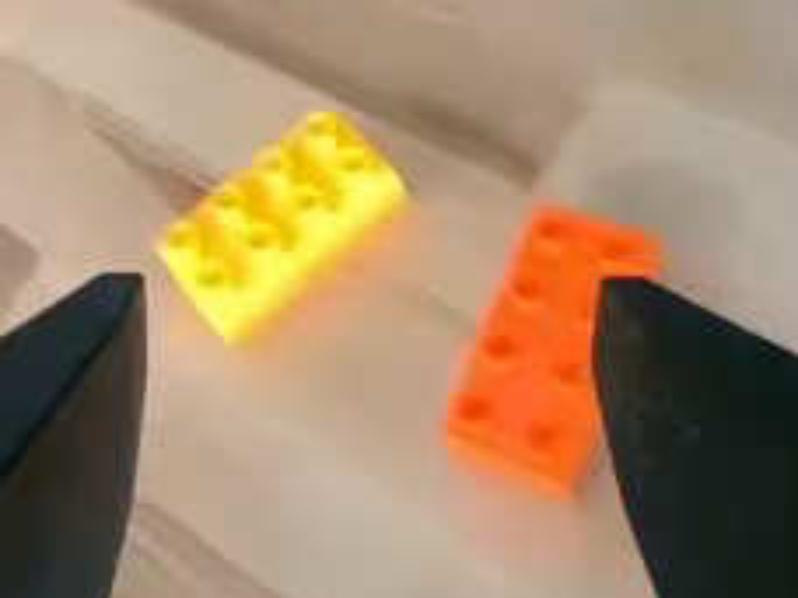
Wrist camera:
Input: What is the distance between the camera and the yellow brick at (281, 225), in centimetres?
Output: 30.5
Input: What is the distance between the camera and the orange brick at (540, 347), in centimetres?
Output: 26.4
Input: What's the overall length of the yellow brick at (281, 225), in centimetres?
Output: 6.4
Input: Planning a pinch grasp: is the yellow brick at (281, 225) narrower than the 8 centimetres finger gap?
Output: Yes
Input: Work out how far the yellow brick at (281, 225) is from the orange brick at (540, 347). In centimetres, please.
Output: 7.7
